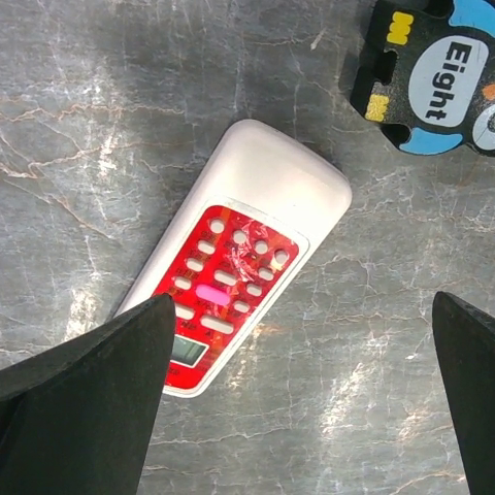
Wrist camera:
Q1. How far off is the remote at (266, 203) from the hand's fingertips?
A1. About 1.6 in

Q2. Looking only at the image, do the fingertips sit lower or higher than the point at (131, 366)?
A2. Higher

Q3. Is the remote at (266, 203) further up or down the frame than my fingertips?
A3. Up

